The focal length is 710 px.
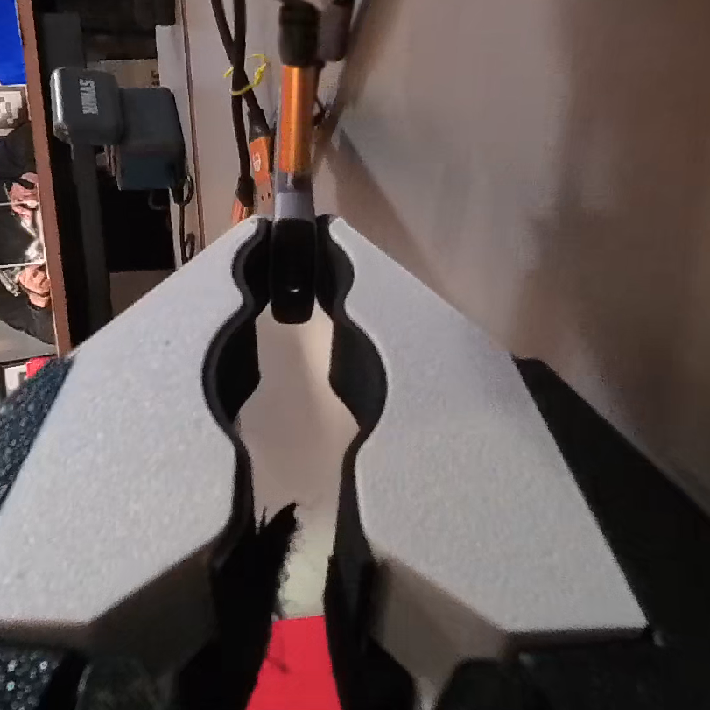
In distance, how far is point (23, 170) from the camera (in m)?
2.041

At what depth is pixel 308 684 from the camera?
0.232 meters

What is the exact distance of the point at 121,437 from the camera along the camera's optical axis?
0.082 m

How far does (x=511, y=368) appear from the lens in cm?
9.7

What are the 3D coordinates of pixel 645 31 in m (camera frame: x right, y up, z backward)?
(0.040, 0.046, -0.098)

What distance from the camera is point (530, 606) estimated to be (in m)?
0.070

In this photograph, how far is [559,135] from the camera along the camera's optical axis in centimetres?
11.8

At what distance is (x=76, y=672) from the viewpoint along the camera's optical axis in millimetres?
62

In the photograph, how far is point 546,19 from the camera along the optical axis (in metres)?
0.116

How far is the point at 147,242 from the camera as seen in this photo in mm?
1809
